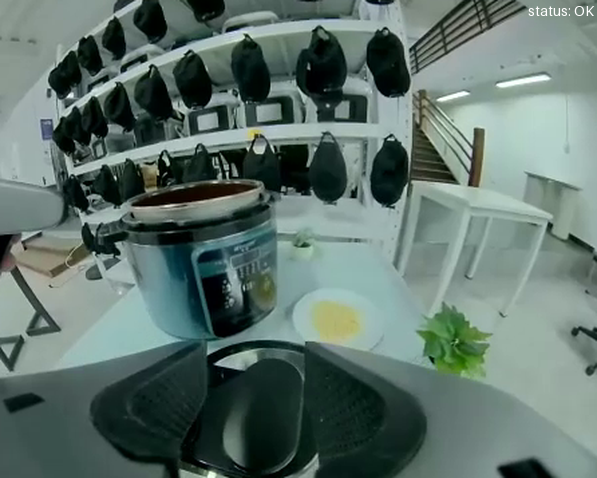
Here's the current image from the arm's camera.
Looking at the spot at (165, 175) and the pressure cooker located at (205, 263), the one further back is the spot at (165, 175).
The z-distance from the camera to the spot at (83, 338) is 8.2 inches.
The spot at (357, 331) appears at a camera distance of 12.3 inches.
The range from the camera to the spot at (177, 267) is 7.7 inches.
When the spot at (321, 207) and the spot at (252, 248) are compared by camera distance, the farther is the spot at (321, 207).
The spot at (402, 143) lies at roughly 28.4 inches from the camera.
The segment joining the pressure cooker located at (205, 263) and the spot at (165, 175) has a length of 35.3 inches.
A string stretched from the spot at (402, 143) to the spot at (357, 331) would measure 28.2 inches.
